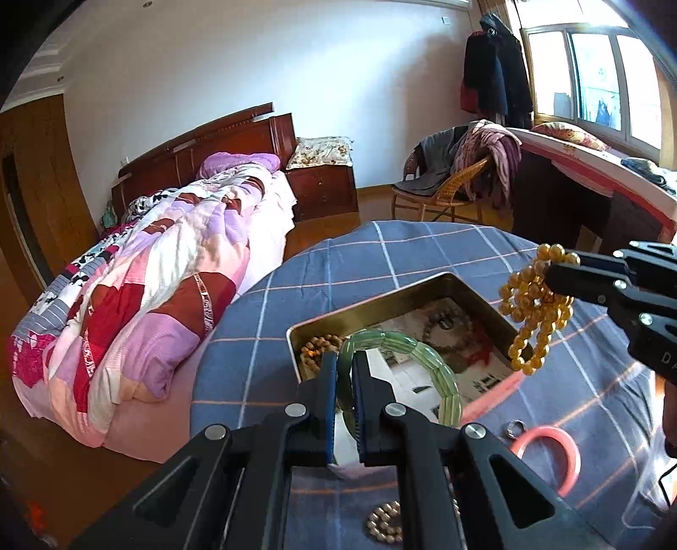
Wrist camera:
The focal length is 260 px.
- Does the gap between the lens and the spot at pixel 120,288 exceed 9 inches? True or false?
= True
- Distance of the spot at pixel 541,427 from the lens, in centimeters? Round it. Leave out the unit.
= 15
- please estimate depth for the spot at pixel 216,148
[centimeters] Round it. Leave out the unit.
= 179
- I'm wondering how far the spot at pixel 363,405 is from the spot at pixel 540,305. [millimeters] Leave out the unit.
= 126
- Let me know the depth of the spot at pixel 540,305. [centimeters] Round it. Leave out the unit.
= 13
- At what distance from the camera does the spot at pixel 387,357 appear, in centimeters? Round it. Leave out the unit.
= 26
